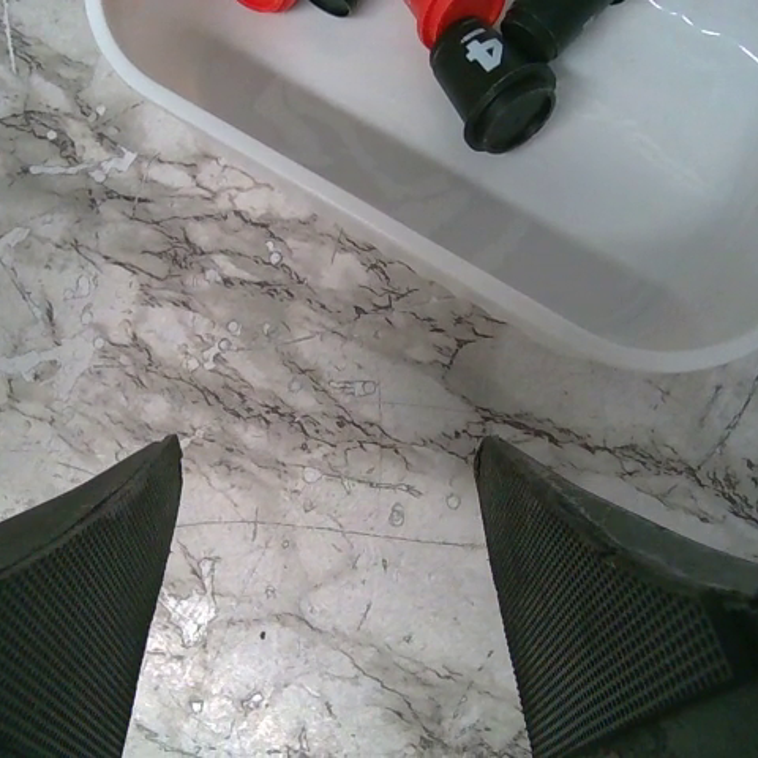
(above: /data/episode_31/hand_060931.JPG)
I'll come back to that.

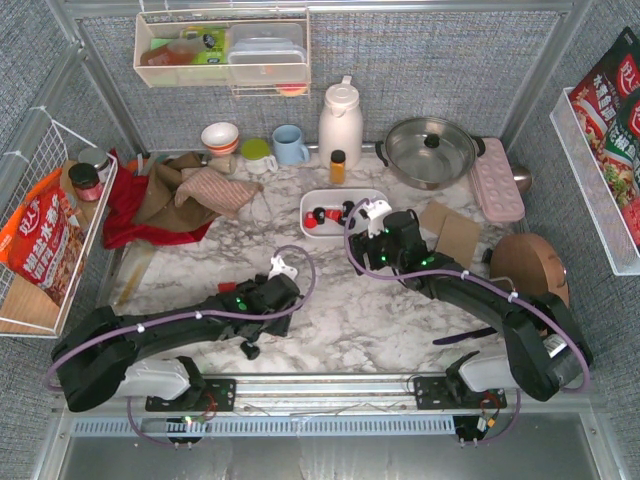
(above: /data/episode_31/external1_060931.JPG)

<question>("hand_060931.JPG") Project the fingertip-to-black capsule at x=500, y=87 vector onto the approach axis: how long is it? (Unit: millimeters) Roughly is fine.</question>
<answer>I'd say 130 millimetres.</answer>
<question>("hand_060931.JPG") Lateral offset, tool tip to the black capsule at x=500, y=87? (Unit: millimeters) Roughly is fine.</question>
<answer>Roughly 61 millimetres to the right for the black capsule at x=500, y=87.</answer>
